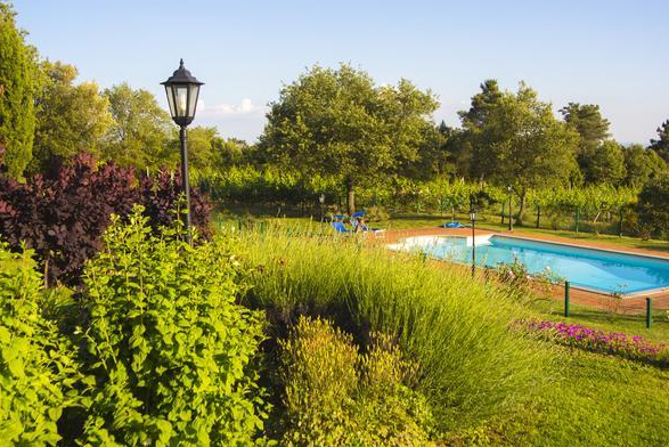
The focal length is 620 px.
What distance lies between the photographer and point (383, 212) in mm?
24544

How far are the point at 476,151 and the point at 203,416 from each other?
68.3 feet

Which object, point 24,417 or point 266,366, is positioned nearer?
point 24,417

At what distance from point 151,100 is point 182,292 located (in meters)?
46.3

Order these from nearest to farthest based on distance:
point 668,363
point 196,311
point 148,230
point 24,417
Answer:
point 24,417, point 196,311, point 148,230, point 668,363

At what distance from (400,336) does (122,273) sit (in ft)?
6.82

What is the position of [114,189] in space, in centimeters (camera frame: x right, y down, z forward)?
(-297, -45, 838)

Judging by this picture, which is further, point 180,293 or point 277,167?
point 277,167

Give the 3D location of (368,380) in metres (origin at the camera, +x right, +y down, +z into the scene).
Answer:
(0.23, 1.05, 4.12)

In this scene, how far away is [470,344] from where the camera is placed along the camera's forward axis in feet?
15.2

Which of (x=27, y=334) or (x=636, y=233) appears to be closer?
(x=27, y=334)

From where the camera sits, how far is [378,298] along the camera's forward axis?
4.84m

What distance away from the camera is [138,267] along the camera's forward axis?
360cm

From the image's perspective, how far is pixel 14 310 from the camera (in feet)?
10.3

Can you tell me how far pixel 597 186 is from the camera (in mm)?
31227

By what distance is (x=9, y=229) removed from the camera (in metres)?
7.36

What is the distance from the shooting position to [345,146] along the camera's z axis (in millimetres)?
20675

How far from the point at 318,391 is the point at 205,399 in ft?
2.68

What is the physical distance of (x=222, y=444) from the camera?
11.1 ft

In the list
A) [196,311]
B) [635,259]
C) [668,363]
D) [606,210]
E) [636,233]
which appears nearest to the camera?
[196,311]

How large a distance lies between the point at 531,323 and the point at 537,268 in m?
10.0

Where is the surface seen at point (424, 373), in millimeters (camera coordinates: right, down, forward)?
(664, 1102, 4514)

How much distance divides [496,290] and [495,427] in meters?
1.49
